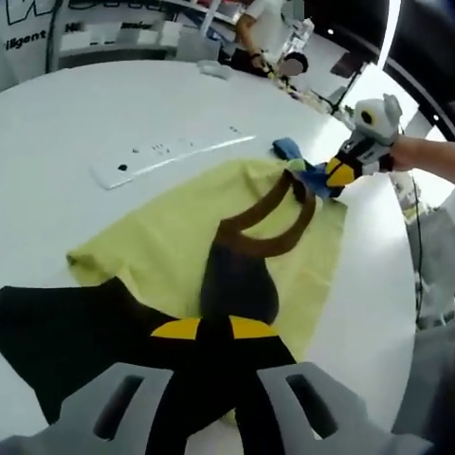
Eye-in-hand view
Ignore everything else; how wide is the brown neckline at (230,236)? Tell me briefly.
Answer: About 6.1 centimeters, judging by the image.
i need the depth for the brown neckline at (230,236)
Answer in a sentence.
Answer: The depth is 18.4 centimeters.
